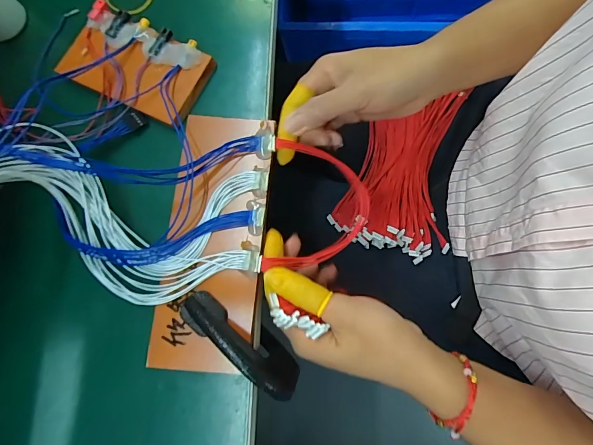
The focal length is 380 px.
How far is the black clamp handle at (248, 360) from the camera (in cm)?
27.5
